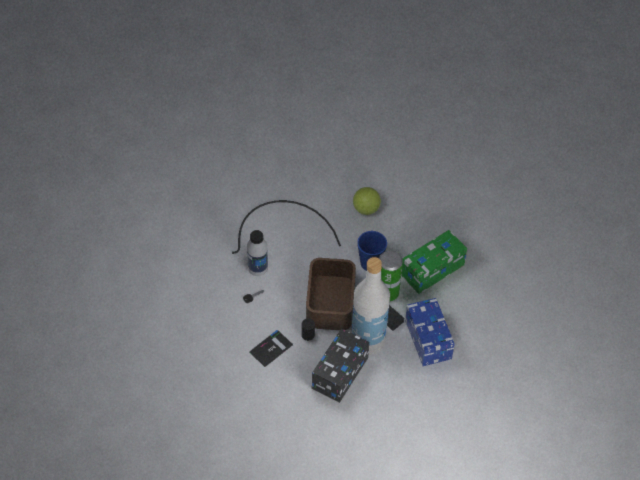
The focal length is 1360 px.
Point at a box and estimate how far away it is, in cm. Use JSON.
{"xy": [340, 365], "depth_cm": 291.1}
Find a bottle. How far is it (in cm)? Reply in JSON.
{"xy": [371, 307], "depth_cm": 285.6}
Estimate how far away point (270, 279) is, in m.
3.124
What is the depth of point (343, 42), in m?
3.564
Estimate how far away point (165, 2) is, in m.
3.642
